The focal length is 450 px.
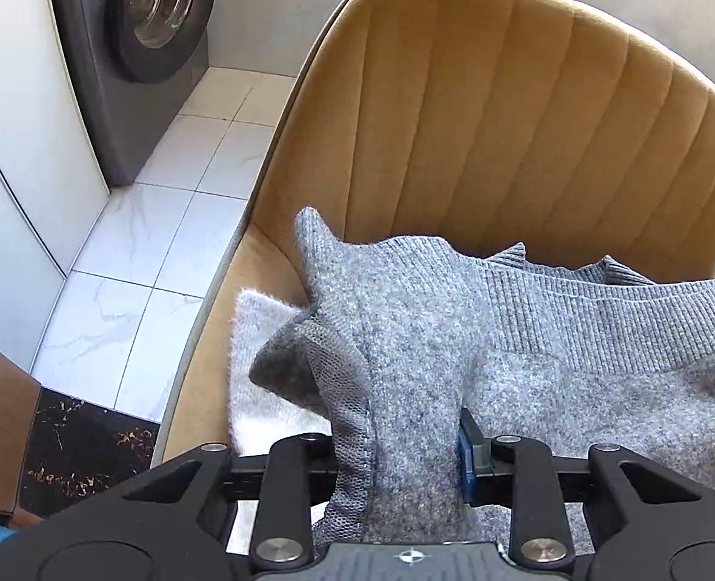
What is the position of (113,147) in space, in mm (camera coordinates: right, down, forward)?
(-584, -338, 921)

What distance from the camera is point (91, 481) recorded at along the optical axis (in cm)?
72.5

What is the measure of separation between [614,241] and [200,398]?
1.165ft

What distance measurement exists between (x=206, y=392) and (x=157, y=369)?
2.237ft

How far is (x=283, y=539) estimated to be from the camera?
0.06m

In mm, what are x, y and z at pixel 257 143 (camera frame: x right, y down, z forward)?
(-284, -408, 1202)

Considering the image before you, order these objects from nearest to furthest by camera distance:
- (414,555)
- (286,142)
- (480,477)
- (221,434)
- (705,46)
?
(414,555) < (480,477) < (221,434) < (286,142) < (705,46)

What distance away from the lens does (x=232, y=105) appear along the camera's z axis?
49.81 inches

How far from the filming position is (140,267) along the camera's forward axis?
969 millimetres

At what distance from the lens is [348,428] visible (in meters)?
0.11

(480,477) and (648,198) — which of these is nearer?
(480,477)

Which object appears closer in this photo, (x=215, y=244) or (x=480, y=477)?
(x=480, y=477)

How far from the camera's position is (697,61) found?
1019 mm

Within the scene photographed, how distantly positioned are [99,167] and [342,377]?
108.5 cm

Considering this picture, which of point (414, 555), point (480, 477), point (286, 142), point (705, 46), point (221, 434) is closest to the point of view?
point (414, 555)

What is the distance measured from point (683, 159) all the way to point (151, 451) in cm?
94.0

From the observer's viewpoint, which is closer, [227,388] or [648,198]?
[227,388]

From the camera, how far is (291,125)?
323 millimetres

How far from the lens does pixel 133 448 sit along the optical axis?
778mm

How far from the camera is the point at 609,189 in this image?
333 millimetres

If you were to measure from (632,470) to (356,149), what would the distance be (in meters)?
0.30

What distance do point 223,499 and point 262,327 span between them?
215mm

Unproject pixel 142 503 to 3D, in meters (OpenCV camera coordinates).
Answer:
(-0.040, 0.037, 0.068)
